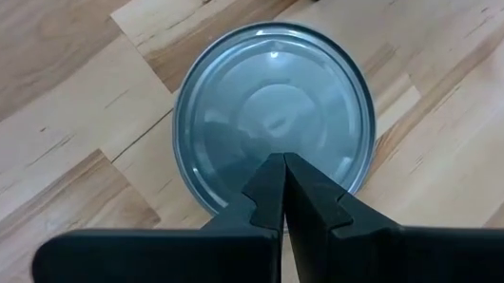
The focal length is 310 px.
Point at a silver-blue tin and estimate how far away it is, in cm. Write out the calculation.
Pixel: (273, 122)
Edge pixels: (173, 132), (371, 97)
Size in the image = √((371 − 173)² + (132 − 97)²) = 201 px
True size ≈ 8.7 cm
Depth = focal length × true size / size in the image = 310 × 8.7 / 201 = 13.4 cm
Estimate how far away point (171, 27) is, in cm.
14.2
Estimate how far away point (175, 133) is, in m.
0.126
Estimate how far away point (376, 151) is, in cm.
17.2
